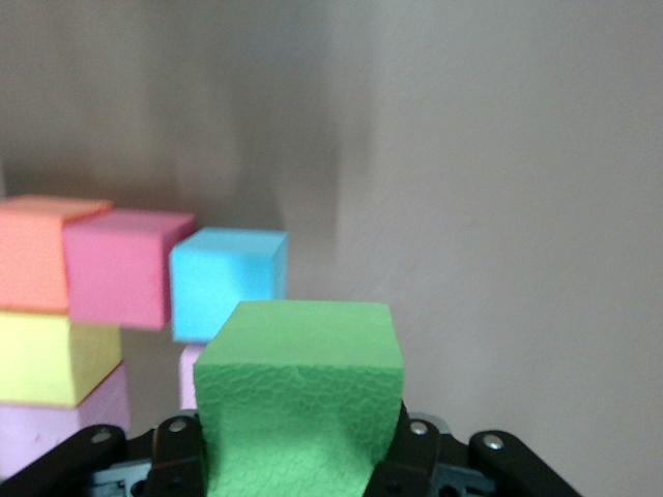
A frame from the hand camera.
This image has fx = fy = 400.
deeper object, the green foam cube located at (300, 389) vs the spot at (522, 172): The spot at (522, 172).
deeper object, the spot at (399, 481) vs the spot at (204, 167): The spot at (204, 167).
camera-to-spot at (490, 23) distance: 253 mm.
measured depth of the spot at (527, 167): 276 mm.
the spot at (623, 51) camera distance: 256 mm.
